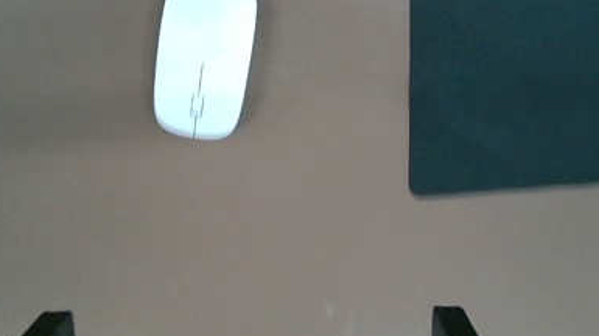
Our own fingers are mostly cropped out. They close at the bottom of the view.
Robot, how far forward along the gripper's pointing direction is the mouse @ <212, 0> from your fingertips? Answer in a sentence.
The forward distance from the fingertips along the gripper's axis to the mouse @ <212, 0> is 21.8 centimeters.
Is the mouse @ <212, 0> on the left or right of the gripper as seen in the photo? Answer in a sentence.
The side of the gripper that the mouse @ <212, 0> is on is the left.
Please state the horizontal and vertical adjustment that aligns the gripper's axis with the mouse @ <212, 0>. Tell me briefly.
It's 4.1 centimeters left and 10.0 centimeters up.
